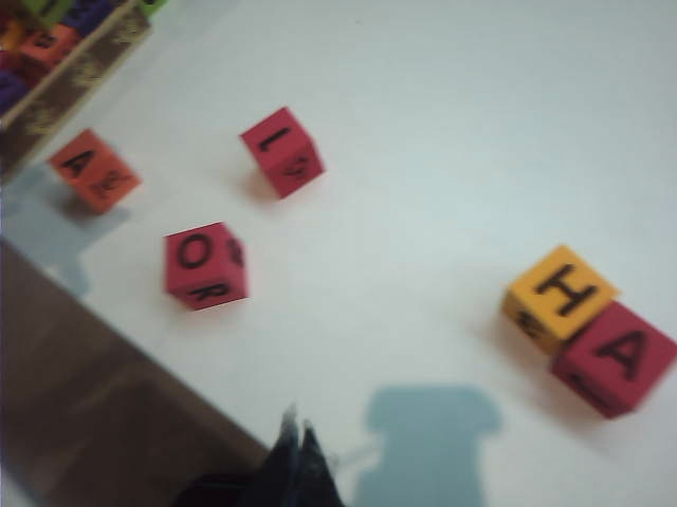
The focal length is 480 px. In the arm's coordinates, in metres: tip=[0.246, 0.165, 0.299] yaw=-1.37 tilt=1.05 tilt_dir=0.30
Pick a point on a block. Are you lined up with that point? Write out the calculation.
Block: at (614, 358)
Going straight down, the gripper lands at: (405, 491)
Error right in the picture ≈ 0.134 m
Error up in the picture ≈ 0.074 m
Picture right, in the arm's axes = (cos(yaw), sin(yaw)) = (cos(-1.37), sin(-1.37)) = (0.199, -0.980)
Picture up, in the arm's axes = (-sin(yaw), cos(yaw)) = (0.980, 0.199)
Move = error right × picture right + error up × picture up = 0.134 × (0.199, -0.980) + 0.074 × (0.980, 0.199) = (0.099, -0.117) m
Goal = tip + move = (0.246, 0.165) + (0.099, -0.117) = (0.345, 0.048) m
Distance to move = √(0.099² + (-0.117)²) = 0.153 m
Lined up (within 0.02 m)? 0.153 ≥ 0.02, so no
